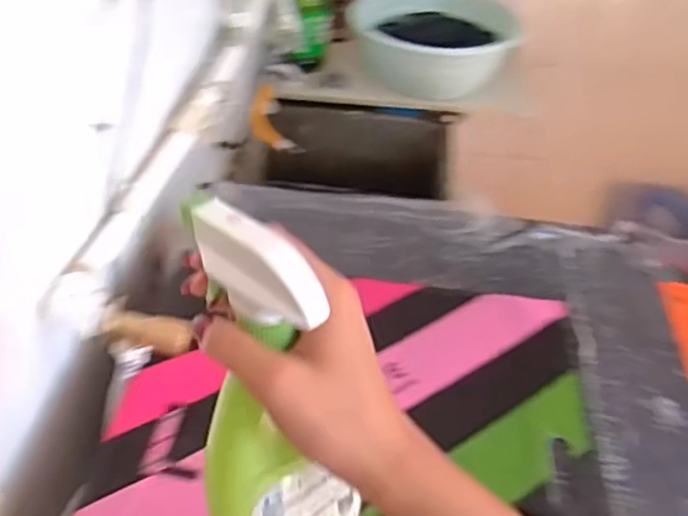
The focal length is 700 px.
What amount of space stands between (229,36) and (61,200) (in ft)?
1.766

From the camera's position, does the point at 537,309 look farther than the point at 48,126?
Yes

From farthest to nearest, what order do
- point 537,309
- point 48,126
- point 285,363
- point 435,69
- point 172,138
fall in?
point 435,69, point 172,138, point 537,309, point 48,126, point 285,363

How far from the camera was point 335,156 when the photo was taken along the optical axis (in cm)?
155.4

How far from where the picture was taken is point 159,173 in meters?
0.834

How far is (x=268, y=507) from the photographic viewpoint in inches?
14.35

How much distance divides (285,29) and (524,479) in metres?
1.043

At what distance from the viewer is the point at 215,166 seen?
1.213m

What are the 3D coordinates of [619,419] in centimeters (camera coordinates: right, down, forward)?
(26.1, 15.2, 69.9)

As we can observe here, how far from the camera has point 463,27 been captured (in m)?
1.504

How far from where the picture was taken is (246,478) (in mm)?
348

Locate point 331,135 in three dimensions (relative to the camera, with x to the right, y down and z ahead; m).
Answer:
(-0.030, -0.275, 1.534)

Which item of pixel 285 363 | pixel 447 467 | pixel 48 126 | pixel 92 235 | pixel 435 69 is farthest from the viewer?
pixel 435 69

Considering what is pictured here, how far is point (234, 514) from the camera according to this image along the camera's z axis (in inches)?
14.26

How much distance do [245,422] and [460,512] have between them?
10.5 cm

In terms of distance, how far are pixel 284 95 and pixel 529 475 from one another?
101.5cm

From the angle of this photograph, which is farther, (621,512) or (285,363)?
(621,512)

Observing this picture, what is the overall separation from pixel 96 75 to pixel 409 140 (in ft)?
2.851

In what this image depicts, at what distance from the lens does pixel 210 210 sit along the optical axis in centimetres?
31.0

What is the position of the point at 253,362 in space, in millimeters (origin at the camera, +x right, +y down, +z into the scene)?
(-39, 44, 296)

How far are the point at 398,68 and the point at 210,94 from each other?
2.143ft

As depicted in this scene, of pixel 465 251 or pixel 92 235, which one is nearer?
pixel 92 235

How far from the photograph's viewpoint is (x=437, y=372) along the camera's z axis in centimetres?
73.3
